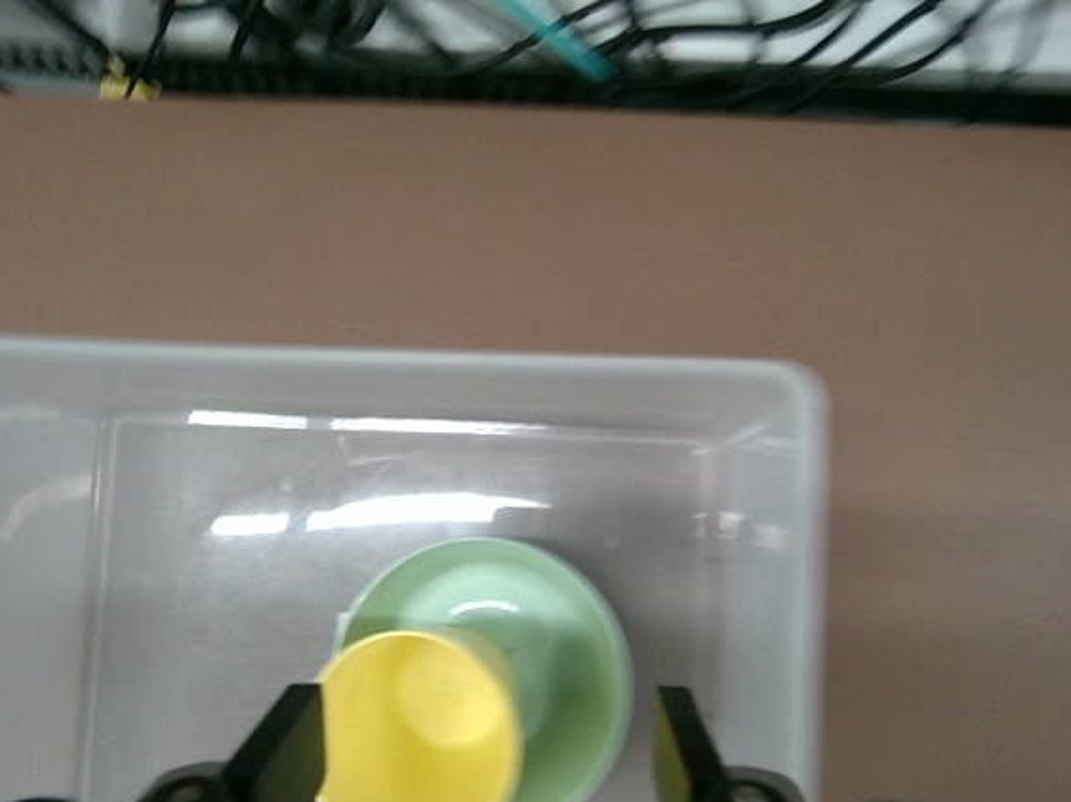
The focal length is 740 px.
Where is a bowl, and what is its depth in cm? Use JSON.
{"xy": [570, 658], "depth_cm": 34.0}
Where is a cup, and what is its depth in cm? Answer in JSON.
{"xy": [418, 764], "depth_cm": 31.3}
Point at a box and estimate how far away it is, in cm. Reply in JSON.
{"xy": [378, 360], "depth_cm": 26.2}
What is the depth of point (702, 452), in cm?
34.8
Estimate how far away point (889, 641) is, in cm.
33.8
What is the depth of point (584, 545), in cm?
34.9
